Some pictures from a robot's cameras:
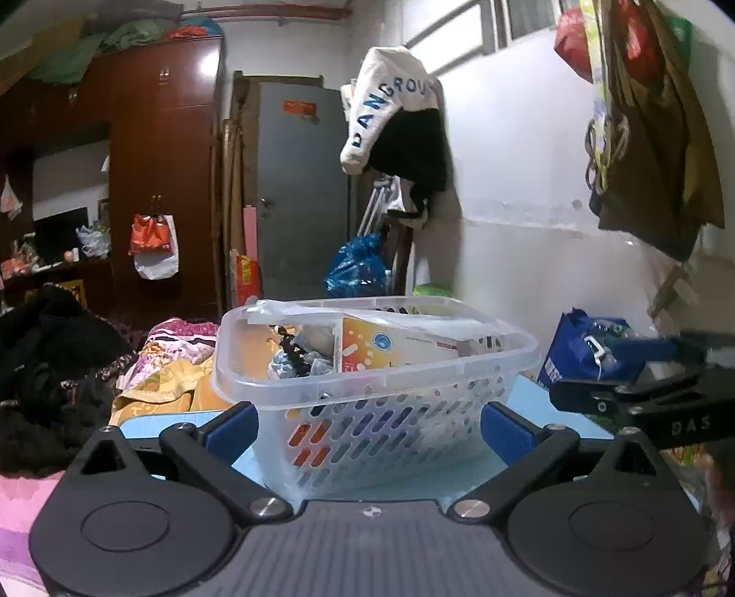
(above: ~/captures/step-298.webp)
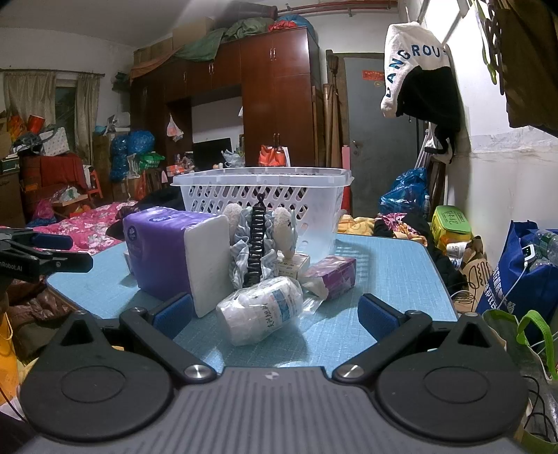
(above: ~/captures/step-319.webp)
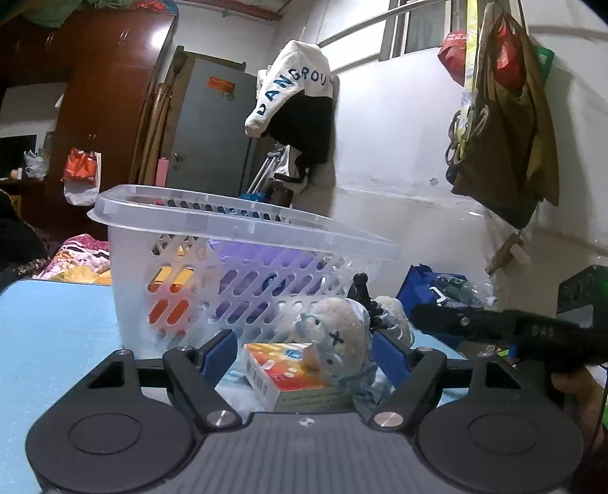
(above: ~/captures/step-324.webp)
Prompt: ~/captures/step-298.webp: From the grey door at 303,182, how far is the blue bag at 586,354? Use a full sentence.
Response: As the crow flies, the grey door at 303,182 to the blue bag at 586,354 is 2.37 m.

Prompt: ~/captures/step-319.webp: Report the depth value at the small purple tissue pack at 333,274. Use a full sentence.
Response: The distance between the lens and the small purple tissue pack at 333,274 is 0.27 m.

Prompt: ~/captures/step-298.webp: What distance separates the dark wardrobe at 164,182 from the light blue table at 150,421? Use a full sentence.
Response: Between the dark wardrobe at 164,182 and the light blue table at 150,421, the distance is 2.15 m.

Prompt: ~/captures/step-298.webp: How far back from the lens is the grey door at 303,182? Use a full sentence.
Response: In camera coordinates, the grey door at 303,182 has a depth of 2.55 m.

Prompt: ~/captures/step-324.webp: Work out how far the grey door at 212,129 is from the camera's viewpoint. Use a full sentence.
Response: The grey door at 212,129 sits 2.29 m from the camera.

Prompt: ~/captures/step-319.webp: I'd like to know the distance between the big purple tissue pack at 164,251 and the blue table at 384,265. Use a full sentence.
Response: As the crow flies, the big purple tissue pack at 164,251 to the blue table at 384,265 is 0.29 m.

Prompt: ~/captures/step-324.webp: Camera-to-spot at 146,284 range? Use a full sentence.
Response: Relative to the camera, the spot at 146,284 sits at a depth of 0.17 m.

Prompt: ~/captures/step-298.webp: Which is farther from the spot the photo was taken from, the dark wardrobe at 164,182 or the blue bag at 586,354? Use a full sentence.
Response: Ranking the dark wardrobe at 164,182 and the blue bag at 586,354 by depth, the farther comes out as the dark wardrobe.

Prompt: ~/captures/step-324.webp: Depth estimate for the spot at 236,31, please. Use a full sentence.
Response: The z-distance from the camera to the spot at 236,31 is 2.14 m.

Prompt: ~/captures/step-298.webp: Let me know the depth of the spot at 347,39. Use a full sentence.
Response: The range from the camera to the spot at 347,39 is 2.46 m.

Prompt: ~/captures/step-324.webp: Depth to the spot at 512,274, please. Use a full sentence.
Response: Along the camera's viewing axis, the spot at 512,274 is 0.61 m out.

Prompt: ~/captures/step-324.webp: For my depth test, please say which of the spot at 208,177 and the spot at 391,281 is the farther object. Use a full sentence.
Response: For the spot at 208,177 versus the spot at 391,281, the deeper object is the spot at 208,177.

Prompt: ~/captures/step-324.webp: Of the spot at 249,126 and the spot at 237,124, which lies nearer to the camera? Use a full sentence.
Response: Of the spot at 249,126 and the spot at 237,124, the lower depth value goes to the spot at 249,126.

